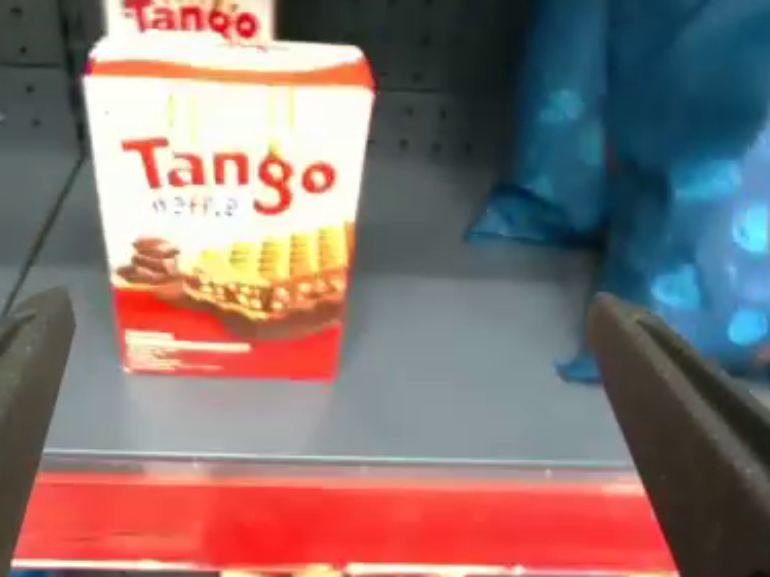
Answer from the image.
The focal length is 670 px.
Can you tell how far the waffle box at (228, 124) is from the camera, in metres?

Approximately 0.254 m.

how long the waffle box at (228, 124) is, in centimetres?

Approximately 15.1 cm.

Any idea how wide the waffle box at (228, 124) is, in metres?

Approximately 0.106 m.

